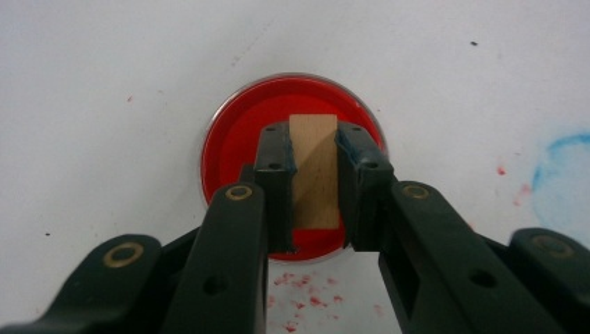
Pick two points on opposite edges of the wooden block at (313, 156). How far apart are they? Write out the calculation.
True size: about 3.7 cm
Endpoints: (312, 115), (315, 227)
Size in pixels = sqrt((315 - 312)^2 + (227 - 115)^2) = 112 px
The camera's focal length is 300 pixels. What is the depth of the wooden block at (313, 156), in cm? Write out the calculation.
Distance = focal length * true size / size in pixels = 300 * 3.7 / 112 = 9.9 cm
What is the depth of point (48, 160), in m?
0.146
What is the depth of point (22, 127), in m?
0.148
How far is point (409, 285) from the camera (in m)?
0.072
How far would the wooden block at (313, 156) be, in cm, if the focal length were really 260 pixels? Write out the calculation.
Distance = focal length * true size / size in pixels = 260 * 3.7 / 112 = 8.6 cm
